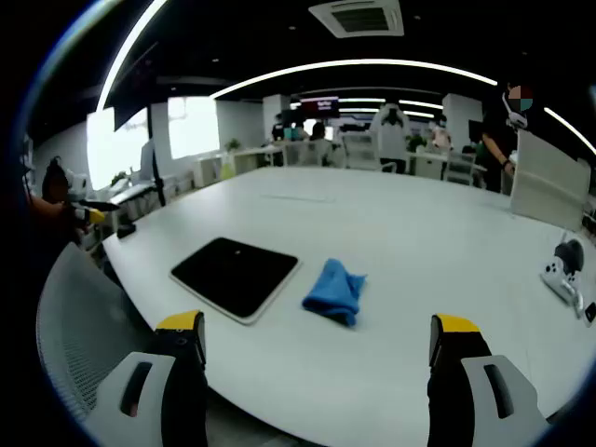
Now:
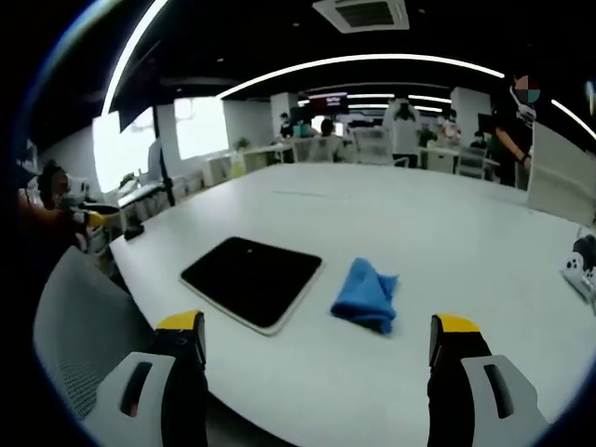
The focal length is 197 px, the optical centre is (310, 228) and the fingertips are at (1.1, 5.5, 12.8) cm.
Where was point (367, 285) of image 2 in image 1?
[336, 283]
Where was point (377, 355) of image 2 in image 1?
[344, 346]
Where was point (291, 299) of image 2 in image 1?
[268, 293]
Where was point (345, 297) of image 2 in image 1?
[315, 293]
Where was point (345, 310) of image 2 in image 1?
[314, 304]
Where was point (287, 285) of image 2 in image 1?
[265, 281]
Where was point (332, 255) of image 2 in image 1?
[310, 256]
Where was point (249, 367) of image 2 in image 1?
[228, 353]
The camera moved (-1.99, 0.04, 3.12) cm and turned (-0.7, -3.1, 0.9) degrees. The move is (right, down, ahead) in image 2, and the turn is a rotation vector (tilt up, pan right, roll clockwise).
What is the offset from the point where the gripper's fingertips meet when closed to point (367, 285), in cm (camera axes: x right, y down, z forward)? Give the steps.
In image 1: (336, 283)
Lens distortion: too large to triangulate
Depth by eye ≈ 23.1 cm
Right of the camera ≈ 7.1 cm
Down from the camera ≈ 7.1 cm
Offset = (right, down, depth) - fingertips = (7.1, 7.1, 23.1) - (1.1, 5.5, 12.8) = (6.0, 1.6, 10.3) cm
Is that point where the fingertips would close? no
